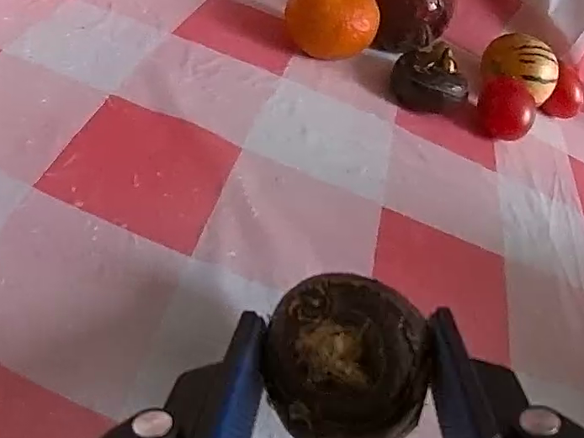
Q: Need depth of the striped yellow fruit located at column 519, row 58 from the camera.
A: Around 27.5 cm.
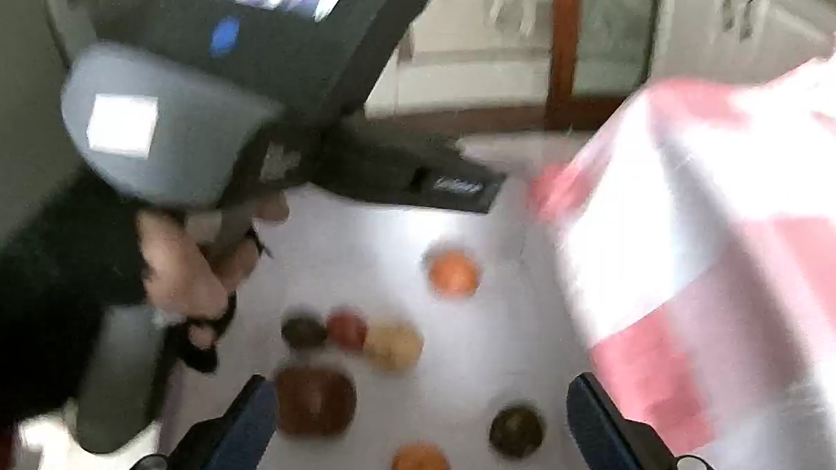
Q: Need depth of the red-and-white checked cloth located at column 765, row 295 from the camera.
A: Around 11.6 cm.
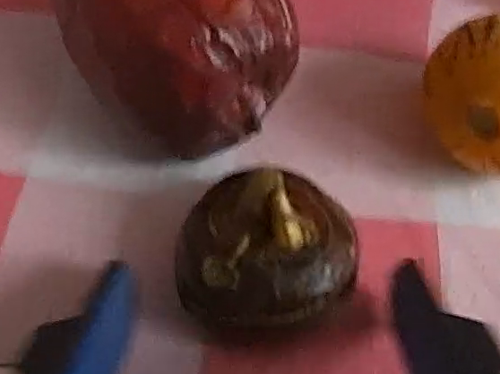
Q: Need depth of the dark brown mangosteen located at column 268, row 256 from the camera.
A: Around 10.9 cm.
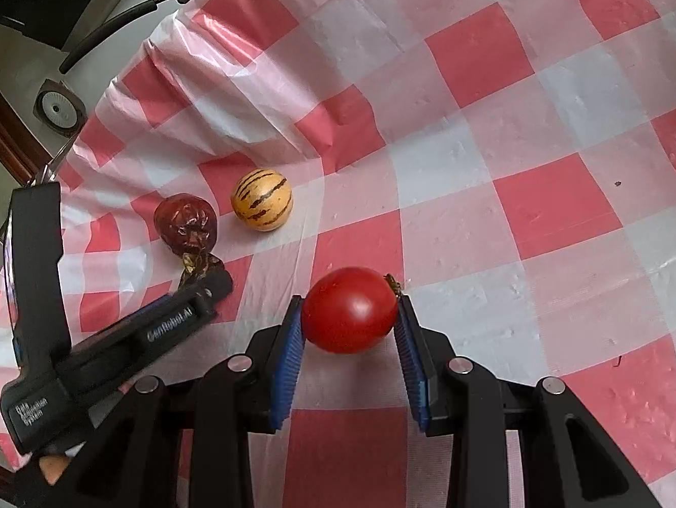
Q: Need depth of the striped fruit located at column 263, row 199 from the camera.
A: Around 20.5 cm.
